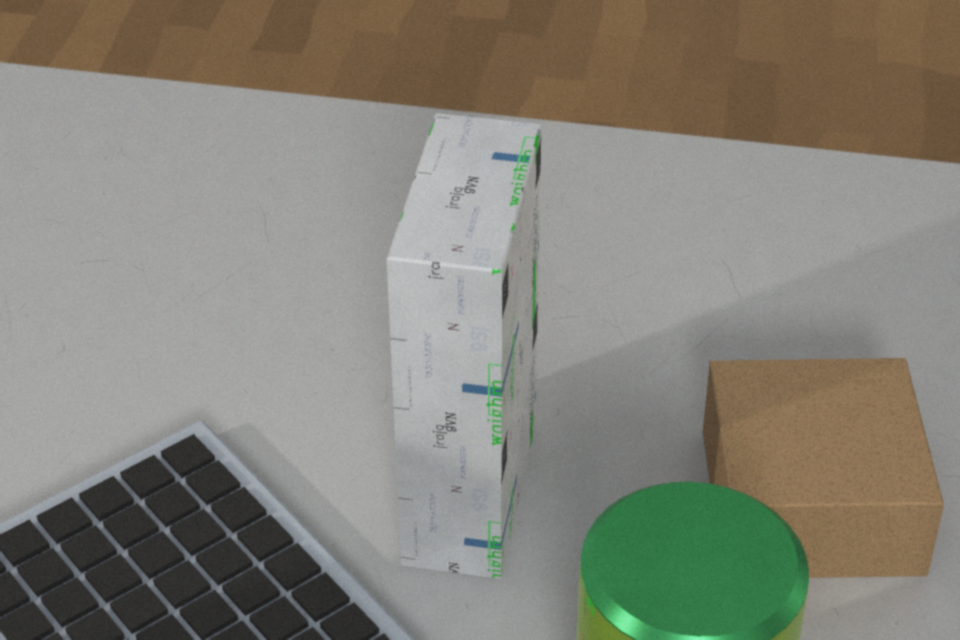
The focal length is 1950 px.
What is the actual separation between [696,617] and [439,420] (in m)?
0.143

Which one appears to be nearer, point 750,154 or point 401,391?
point 401,391

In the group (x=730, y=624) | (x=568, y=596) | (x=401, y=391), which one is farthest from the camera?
(x=568, y=596)

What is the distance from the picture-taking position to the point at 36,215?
938 mm

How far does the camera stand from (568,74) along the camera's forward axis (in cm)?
221.5

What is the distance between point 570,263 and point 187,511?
0.765ft

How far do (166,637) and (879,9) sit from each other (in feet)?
5.780

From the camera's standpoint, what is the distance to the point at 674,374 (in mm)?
853

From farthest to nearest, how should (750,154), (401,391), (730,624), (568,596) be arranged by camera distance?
(750,154)
(568,596)
(401,391)
(730,624)

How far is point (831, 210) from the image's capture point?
93.8cm

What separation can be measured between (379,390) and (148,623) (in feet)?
0.535

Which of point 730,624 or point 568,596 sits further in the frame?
point 568,596

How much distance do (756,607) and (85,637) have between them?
0.853 feet

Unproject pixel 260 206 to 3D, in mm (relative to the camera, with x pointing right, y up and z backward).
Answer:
(-106, 55, -942)

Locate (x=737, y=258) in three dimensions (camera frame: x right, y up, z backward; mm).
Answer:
(120, 29, -911)

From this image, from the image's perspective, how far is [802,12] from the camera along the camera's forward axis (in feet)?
7.571

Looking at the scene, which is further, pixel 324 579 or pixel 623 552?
pixel 324 579

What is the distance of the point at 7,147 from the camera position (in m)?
0.978

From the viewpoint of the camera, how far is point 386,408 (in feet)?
2.750

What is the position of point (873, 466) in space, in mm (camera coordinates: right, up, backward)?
(152, -57, -752)

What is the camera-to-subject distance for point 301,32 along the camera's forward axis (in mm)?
2281

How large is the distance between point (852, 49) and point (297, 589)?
1.642 m

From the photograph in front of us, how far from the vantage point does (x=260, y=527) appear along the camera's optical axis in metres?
0.765
